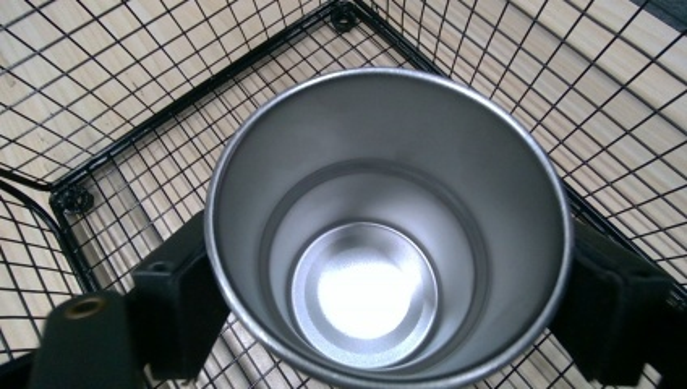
Prompt: Tell me whether the empty cup at x=381, y=226 is closer to the camera than the spot at x=626, y=138. Reply YES or NO.
Response: YES

Prompt: i need the depth for the spot at x=402, y=187
Response: 3.5 inches, roughly.

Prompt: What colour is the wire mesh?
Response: Black

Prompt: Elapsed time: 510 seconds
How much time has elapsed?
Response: 510 seconds

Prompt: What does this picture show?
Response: A shiny metal cup is seen from above, with black gripper parts on either side and a wire basket beneath it.

Prompt: For this image, determine the depth of the spot at x=454, y=269.
Response: Around 3.5 inches.

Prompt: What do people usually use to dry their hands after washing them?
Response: A towel

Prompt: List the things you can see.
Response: Metal cup, wire basket, gripper fingers, wood-look surface

Prompt: How much distance separates the camera from the spot at x=328, y=198?
Response: I'd estimate 3.6 inches.

